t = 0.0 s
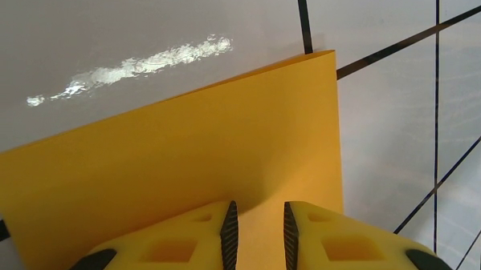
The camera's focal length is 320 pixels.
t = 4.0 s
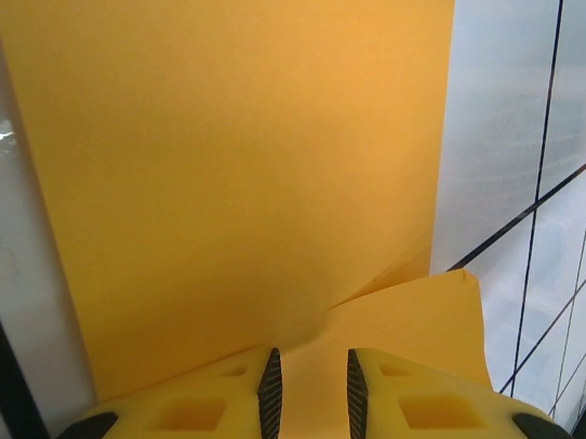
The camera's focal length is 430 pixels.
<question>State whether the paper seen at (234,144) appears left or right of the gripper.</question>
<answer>left</answer>
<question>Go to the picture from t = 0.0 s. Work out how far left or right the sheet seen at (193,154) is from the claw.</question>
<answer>left: 1.8 cm</answer>
